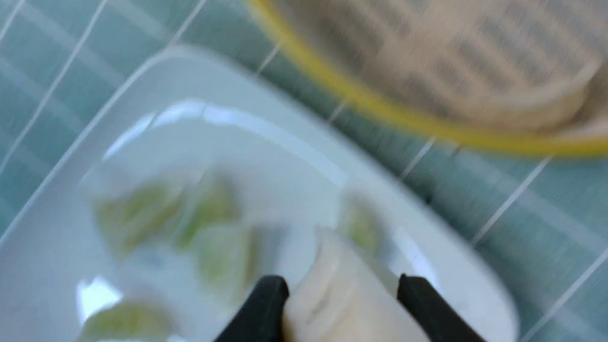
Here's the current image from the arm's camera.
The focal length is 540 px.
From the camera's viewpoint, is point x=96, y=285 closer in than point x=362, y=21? nope
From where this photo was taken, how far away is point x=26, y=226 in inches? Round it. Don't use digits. twelve inches
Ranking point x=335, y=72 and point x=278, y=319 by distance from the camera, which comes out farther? point x=335, y=72
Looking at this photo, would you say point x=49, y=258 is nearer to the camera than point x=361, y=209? nope
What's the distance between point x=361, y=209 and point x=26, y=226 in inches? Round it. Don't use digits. eight inches
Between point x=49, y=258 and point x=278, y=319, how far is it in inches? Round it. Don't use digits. eleven inches
